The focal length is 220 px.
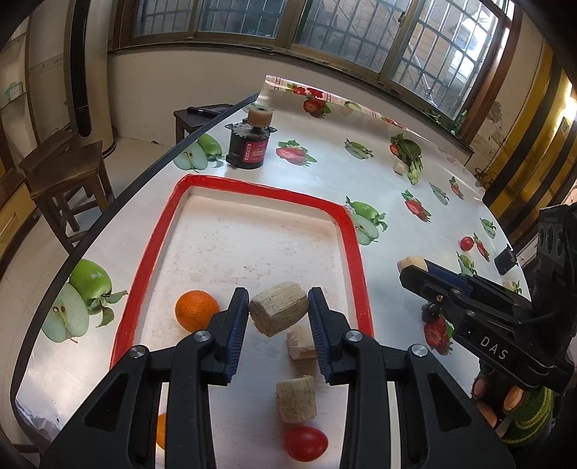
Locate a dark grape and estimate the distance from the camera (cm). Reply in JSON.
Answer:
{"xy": [429, 313], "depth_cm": 21.7}

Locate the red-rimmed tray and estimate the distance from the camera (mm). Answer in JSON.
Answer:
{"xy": [352, 235], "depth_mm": 247}

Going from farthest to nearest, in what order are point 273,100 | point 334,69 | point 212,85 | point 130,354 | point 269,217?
point 212,85, point 334,69, point 273,100, point 269,217, point 130,354

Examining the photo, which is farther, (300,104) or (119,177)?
(119,177)

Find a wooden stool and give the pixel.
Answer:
(65, 170)

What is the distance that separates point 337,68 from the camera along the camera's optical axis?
0.955m

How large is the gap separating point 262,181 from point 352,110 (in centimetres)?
39.0

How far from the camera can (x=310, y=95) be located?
0.434 meters

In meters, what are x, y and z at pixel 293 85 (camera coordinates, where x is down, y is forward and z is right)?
(-0.348, 0.426, 0.038)

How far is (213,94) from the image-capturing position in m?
1.199

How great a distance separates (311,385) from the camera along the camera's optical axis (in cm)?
13.8

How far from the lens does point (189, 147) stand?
287 mm

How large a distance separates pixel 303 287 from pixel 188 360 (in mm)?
166

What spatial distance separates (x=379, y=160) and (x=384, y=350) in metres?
0.512

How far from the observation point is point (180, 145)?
0.302 metres

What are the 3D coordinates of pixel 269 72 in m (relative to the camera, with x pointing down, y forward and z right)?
(-0.965, 1.046, -0.047)

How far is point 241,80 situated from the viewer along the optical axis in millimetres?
1107

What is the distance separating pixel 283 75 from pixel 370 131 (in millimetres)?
857

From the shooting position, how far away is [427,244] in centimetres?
32.4

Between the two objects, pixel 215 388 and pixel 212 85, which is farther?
pixel 212 85

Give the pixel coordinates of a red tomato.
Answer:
(305, 443)
